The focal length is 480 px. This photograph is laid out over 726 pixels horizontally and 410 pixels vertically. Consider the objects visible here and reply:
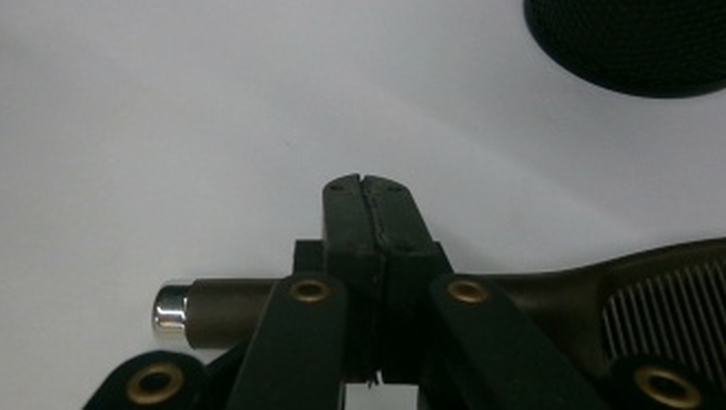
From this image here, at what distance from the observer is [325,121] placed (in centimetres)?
17.2

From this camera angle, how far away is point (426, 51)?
18.4 centimetres

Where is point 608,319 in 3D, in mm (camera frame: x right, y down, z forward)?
(58, 27, 120)

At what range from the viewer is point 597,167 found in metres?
0.16

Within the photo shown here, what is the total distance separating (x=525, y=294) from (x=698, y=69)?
10.5 centimetres

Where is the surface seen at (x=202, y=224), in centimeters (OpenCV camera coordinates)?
(-5.4, 0.7, 15.6)

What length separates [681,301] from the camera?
129 millimetres

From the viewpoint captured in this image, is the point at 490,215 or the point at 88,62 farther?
the point at 88,62

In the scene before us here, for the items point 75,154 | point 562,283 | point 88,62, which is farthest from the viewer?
point 88,62

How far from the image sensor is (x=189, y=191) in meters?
0.16

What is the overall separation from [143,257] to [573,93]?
15.7 cm

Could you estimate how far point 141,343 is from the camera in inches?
5.48

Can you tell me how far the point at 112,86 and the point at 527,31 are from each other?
6.54 inches

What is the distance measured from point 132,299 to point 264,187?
0.06 m

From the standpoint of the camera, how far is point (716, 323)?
0.13 m

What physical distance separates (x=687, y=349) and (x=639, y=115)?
0.08m

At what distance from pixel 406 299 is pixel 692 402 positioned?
0.117ft

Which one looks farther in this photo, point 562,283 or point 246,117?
point 246,117

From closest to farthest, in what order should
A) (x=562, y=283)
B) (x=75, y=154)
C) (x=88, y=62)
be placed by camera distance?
(x=562, y=283) → (x=75, y=154) → (x=88, y=62)

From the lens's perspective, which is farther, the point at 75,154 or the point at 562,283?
the point at 75,154

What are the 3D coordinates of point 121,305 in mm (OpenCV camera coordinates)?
(-76, 32, 144)

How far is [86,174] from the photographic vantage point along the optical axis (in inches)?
6.58

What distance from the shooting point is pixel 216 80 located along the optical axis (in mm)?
184
